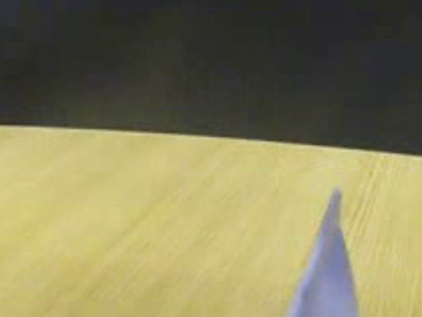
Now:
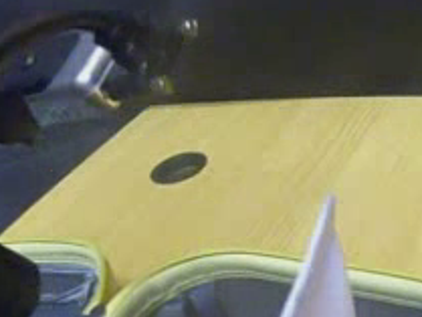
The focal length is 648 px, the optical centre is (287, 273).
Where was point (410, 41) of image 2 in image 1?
[25, 67]
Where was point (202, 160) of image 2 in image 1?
out of view
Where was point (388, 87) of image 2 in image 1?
[13, 109]
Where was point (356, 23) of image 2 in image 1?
out of view
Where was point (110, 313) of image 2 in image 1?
out of view
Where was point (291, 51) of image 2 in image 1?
out of view
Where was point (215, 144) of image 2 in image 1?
out of view
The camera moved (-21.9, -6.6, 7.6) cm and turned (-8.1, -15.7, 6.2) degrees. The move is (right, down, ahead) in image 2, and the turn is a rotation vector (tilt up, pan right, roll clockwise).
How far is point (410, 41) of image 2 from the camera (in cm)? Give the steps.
In image 1: (25, 67)
Lens distortion: too large to triangulate
Estimated depth: about 48.4 cm
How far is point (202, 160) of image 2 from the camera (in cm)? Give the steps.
In image 1: out of view, so can't triangulate
Estimated depth: about 56.3 cm
